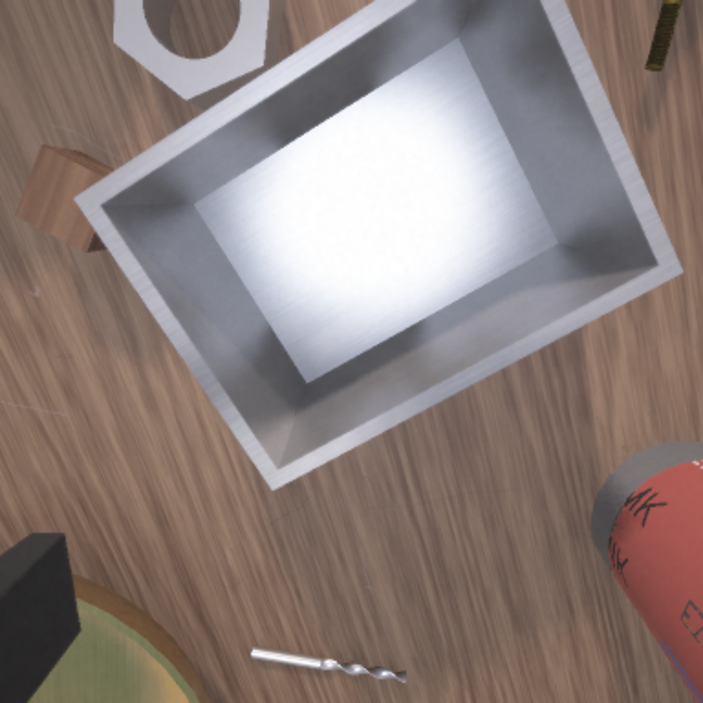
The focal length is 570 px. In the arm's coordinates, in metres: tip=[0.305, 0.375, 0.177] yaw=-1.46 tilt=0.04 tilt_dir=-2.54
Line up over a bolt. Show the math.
Bolt: pixel (663, 35)
Where the gripper would land: (379, 390)
Error right in the picture ≈ 0.080 m
Error up in the picture ≈ 0.102 m
Picture right, in the arm's axes = (cos(yaw), sin(yaw)) = (cos(-1.46), sin(-1.46)) = (0.111, -0.994)
Picture up, in the arm's axes = (-sin(yaw), cos(yaw)) = (0.994, 0.111)
Move = error right * picture right + error up * picture up = 0.080 * (0.111, -0.994) + 0.102 * (0.994, 0.111) = (0.110, -0.068) m
New position = tip + move = (0.305, 0.375) + (0.110, -0.068) = (0.415, 0.307) m
Length of the move = sqrt(0.110^2 + (-0.068)^2) = 0.129 m
Lined up to begin with (within 0.02 m)? 0.129 >= 0.02, so no
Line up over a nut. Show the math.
Nut: pixel (209, 74)
Where the gripper would land: (379, 390)
Error right in the picture ≈ -0.041 m
Error up in the picture ≈ 0.094 m
Picture right, in the arm's axes = (cos(yaw), sin(yaw)) = (cos(-1.46), sin(-1.46)) = (0.111, -0.994)
Picture up, in the arm's axes = (-sin(yaw), cos(yaw)) = (0.994, 0.111)
Move = error right * picture right + error up * picture up = -0.041 * (0.111, -0.994) + 0.094 * (0.994, 0.111) = (0.089, 0.051) m
New position = tip + move = (0.305, 0.375) + (0.089, 0.051) = (0.394, 0.426) m
Length of the move = sqrt(0.089^2 + 0.051^2) = 0.103 m
Lined up to begin with (within 0.02 m)? 0.103 >= 0.02, so no
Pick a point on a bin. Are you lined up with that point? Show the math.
Bin: pixel (385, 222)
Where the gripper would land: (379, 390)
Error right in the picture ≈ 0.003 m
Error up in the picture ≈ 0.055 m
Picture right, in the arm's axes = (cos(yaw), sin(yaw)) = (cos(-1.46), sin(-1.46)) = (0.111, -0.994)
Picture up, in the arm's axes = (-sin(yaw), cos(yaw)) = (0.994, 0.111)
Move = error right * picture right + error up * picture up = 0.003 * (0.111, -0.994) + 0.055 * (0.994, 0.111) = (0.055, 0.003) m
New position = tip + move = (0.305, 0.375) + (0.055, 0.003) = (0.360, 0.378) m
Length of the move = sqrt(0.055^2 + 0.003^2) = 0.055 m
Lined up (within 0.02 m)? 0.055 >= 0.02, so no
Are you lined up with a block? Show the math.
Block: pixel (57, 194)
Where the gripper would land: (379, 390)
Error right in the picture ≈ -0.085 m
Error up in the picture ≈ 0.067 m
Picture right, in the arm's axes = (cos(yaw), sin(yaw)) = (cos(-1.46), sin(-1.46)) = (0.111, -0.994)
Picture up, in the arm's axes = (-sin(yaw), cos(yaw)) = (0.994, 0.111)
Move = error right * picture right + error up * picture up = -0.085 * (0.111, -0.994) + 0.067 * (0.994, 0.111) = (0.057, 0.092) m
New position = tip + move = (0.305, 0.375) + (0.057, 0.092) = (0.362, 0.467) m
Length of the move = sqrt(0.057^2 + 0.092^2) = 0.108 m
Lined up (within 0.02 m)? 0.108 >= 0.02, so no
